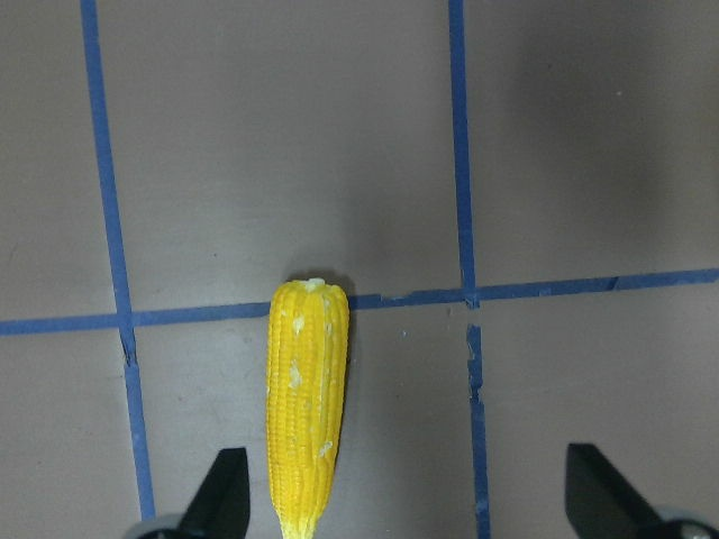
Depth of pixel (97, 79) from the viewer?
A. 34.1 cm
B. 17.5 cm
A
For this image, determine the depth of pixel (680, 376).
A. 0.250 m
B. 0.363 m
B
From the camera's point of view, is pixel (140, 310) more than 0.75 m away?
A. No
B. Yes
A
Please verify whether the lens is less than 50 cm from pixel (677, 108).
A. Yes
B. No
A
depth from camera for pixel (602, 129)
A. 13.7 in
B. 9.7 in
A
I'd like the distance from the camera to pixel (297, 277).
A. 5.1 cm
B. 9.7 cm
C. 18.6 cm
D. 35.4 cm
D
